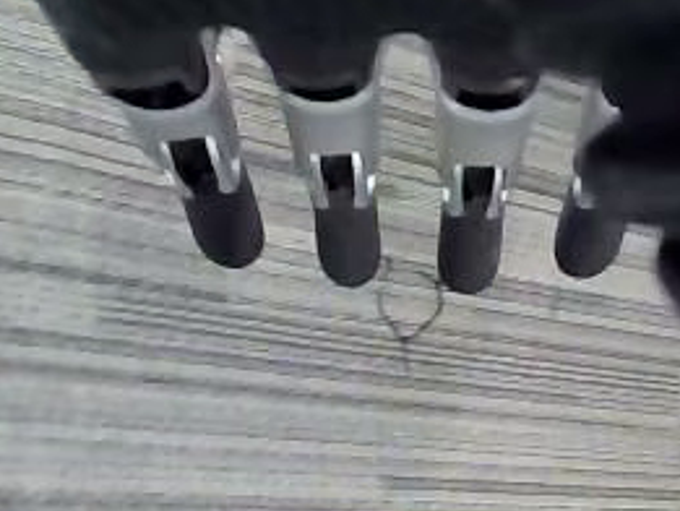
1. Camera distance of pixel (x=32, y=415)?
0.500 m
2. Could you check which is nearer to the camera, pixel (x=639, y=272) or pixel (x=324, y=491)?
pixel (x=324, y=491)
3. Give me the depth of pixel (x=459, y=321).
0.616 m
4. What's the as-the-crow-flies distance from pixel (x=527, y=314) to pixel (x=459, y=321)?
0.065 m
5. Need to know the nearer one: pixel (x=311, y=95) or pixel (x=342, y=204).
pixel (x=311, y=95)
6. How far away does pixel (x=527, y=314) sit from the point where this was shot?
0.640 m
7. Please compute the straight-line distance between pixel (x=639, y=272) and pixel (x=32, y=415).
0.502 m
